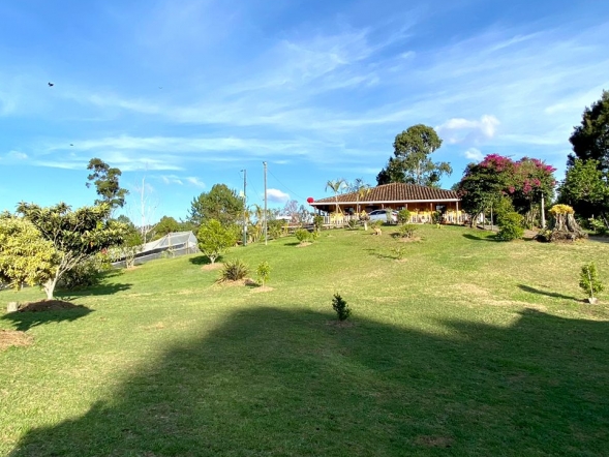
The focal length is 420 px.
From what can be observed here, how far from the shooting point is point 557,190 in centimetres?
3507

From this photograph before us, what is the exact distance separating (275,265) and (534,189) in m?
24.2

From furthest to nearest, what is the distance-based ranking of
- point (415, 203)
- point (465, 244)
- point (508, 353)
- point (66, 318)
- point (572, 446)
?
1. point (415, 203)
2. point (465, 244)
3. point (66, 318)
4. point (508, 353)
5. point (572, 446)

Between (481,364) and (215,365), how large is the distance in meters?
5.42

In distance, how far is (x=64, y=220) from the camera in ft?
53.4

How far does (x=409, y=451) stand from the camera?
17.0ft

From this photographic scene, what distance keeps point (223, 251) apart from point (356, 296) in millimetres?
16991

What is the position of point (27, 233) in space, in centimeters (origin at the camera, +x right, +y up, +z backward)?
(-668, -10, -993)

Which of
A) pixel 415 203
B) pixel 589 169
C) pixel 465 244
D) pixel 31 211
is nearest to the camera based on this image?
pixel 31 211

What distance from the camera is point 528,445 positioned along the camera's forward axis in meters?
5.46

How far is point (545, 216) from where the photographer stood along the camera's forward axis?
35334mm

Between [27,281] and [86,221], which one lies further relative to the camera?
[86,221]

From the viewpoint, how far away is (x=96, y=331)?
11.2 meters

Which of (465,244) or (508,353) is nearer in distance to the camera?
(508,353)

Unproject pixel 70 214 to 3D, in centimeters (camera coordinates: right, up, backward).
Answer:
(-929, 57, -1636)

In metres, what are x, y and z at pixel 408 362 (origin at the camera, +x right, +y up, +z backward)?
(2.17, -2.79, -8.85)

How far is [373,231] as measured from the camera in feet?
116

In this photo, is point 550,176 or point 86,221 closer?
point 86,221

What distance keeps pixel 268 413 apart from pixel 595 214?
1417 inches

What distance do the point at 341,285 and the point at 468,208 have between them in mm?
23380

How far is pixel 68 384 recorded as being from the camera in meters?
6.99

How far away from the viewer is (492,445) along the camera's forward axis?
17.8 feet

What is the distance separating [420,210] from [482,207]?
7.91m
